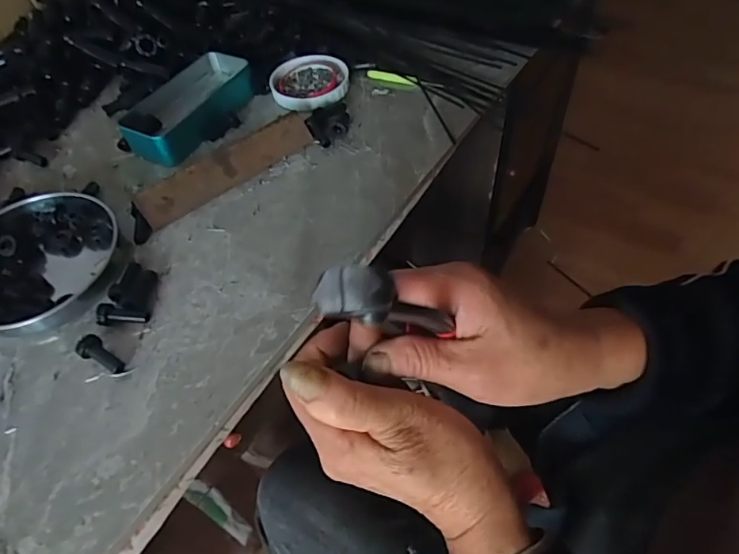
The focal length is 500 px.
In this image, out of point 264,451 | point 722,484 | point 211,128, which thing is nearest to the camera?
point 722,484

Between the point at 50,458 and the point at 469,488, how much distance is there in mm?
287

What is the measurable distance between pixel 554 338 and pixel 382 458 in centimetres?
10.1

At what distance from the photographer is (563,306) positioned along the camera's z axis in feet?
4.259

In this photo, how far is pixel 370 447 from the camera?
23.4cm

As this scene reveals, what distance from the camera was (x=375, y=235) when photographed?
44.8 centimetres

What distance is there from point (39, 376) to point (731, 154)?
2141 millimetres

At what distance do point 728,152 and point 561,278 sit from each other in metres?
0.977

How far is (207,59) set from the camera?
0.595 metres

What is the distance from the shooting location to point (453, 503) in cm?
23.4

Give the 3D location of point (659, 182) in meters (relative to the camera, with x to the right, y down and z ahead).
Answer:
(0.942, -0.308, 1.622)

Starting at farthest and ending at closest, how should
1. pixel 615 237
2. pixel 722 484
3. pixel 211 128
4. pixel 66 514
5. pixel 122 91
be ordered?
1. pixel 615 237
2. pixel 122 91
3. pixel 211 128
4. pixel 66 514
5. pixel 722 484

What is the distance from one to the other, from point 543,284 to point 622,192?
405mm

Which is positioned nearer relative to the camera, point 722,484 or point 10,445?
point 722,484

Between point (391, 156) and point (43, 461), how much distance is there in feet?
1.254

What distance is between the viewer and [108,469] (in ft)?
1.105

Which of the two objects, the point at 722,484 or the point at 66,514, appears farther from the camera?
the point at 66,514

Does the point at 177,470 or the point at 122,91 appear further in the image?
the point at 122,91

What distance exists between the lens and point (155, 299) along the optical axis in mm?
418

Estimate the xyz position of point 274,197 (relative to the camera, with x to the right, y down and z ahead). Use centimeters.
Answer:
(-9.1, -7.6, 48.1)

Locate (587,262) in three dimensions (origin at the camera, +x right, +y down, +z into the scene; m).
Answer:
(0.616, -0.042, 1.414)

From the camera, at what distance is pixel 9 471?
0.342 m

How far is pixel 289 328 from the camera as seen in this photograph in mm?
390
